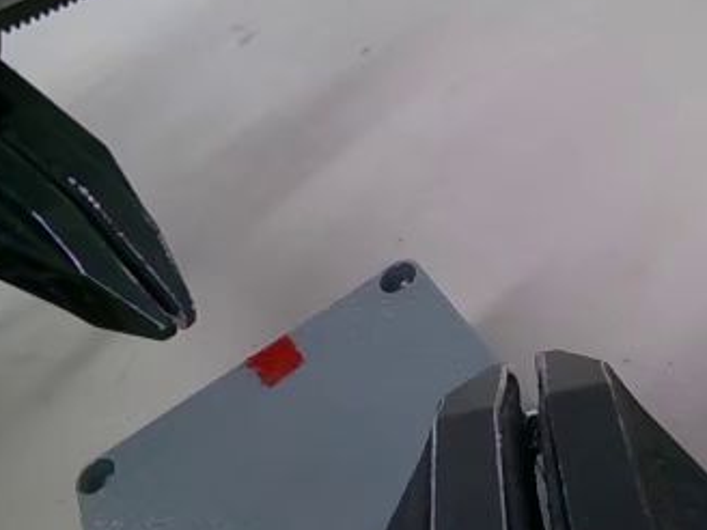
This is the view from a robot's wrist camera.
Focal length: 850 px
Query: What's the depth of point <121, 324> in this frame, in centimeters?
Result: 16 centimeters
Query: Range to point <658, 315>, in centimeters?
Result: 18 centimeters
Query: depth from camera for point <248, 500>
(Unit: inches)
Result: 5 inches
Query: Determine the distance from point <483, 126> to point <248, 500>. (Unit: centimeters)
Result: 15 centimeters
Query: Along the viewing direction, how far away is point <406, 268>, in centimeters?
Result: 15 centimeters
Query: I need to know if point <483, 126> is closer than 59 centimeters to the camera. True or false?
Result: True
